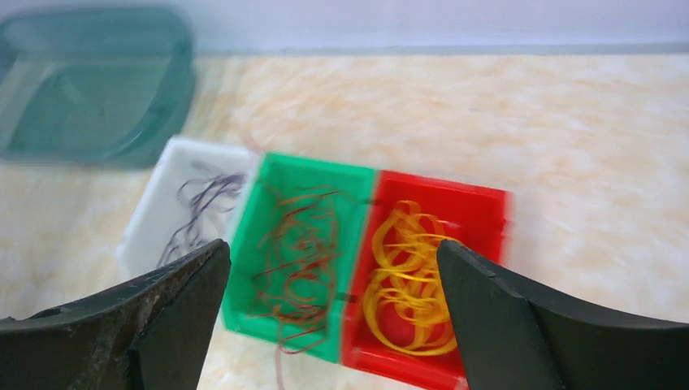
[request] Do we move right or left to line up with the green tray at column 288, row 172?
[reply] My answer: left.
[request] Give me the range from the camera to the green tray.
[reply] The depth is 36.7 cm.
